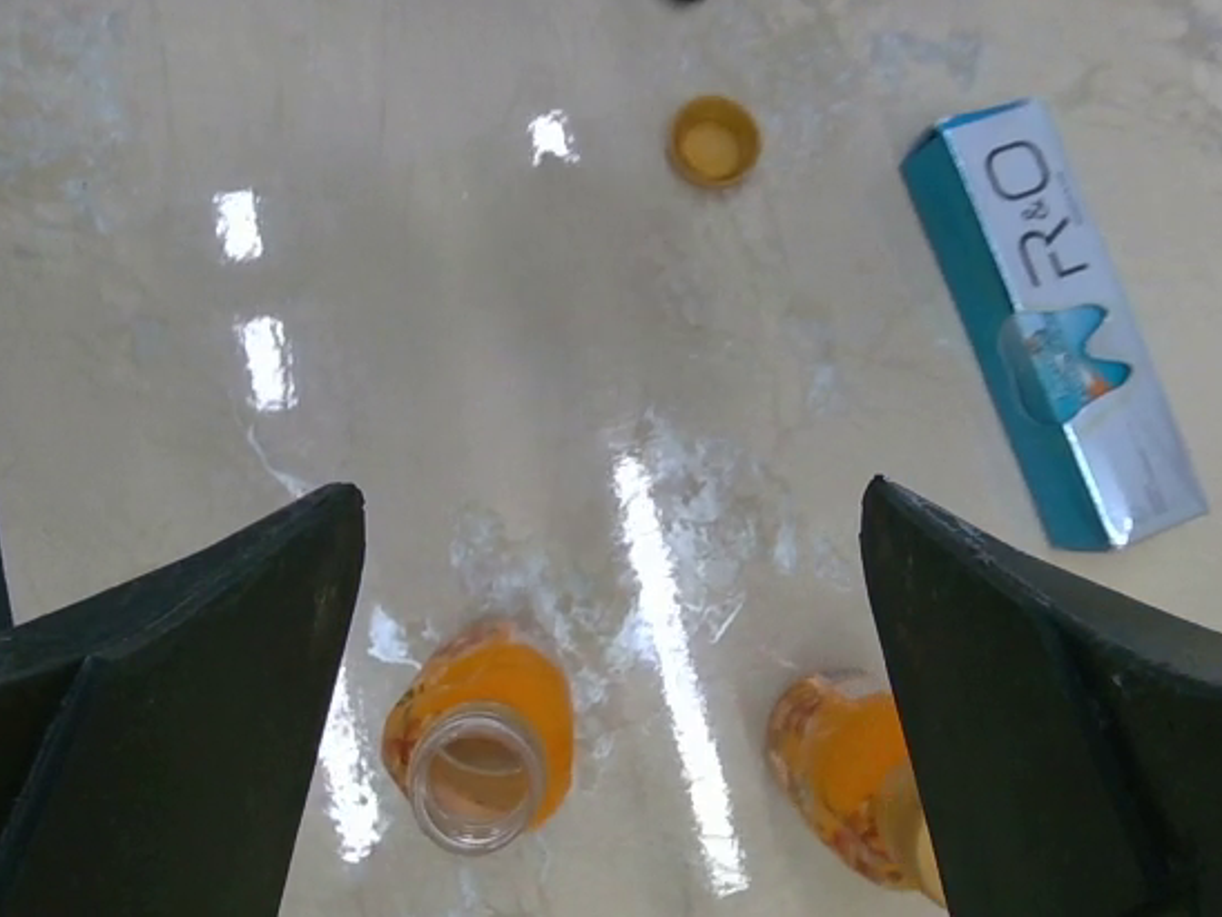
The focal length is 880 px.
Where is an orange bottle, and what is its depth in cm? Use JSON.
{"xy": [478, 737], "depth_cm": 24.8}
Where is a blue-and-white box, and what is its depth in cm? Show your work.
Position in the image: (1024, 259)
Edge pixels: (965, 115), (1136, 541)
Size in pixels = sqrt((1136 - 965)**2 + (541 - 115)**2) = 459 px
Physical size ~ 18.6 cm
Distance = focal length * physical size / size in pixels = 880 * 18.6 / 459 = 35.7 cm
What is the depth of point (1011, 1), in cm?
41.6
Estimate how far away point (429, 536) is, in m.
0.36
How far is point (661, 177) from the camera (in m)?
0.39
